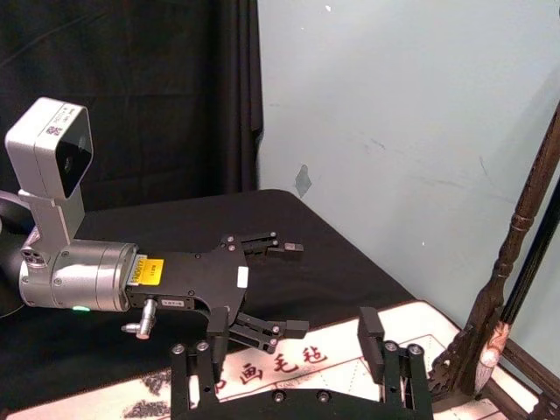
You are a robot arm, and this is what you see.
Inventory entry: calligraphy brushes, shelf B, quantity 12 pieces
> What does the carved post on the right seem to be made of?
Dark wood
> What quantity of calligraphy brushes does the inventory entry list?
The entry lists 12 pieces.
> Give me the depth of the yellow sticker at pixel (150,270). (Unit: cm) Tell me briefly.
29 centimetres.
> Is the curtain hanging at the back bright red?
No, the curtain at the back is black.
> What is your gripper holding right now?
My gripper isn't holding anything; its fingers are open and empty.
